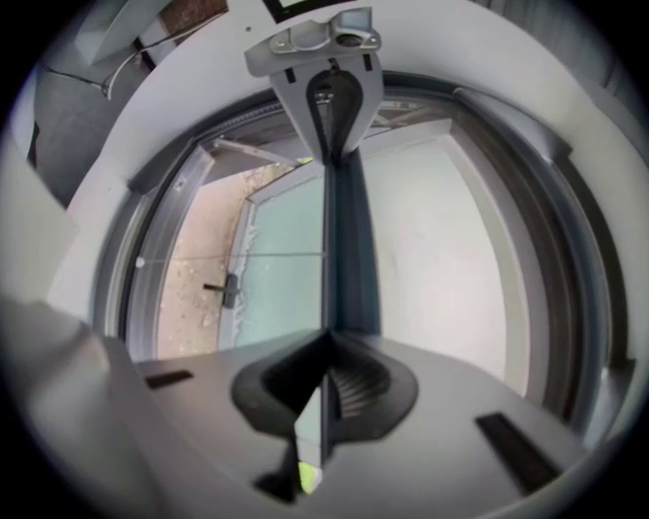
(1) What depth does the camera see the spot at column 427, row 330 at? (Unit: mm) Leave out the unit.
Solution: 217
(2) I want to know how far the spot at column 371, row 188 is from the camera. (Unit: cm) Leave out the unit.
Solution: 36.2
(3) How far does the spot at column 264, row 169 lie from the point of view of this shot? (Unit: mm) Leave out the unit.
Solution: 2168
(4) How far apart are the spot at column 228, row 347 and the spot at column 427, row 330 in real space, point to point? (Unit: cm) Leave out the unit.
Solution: 56.8
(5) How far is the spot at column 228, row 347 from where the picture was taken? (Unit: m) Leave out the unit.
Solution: 0.415
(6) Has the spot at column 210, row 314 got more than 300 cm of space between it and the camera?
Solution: No.
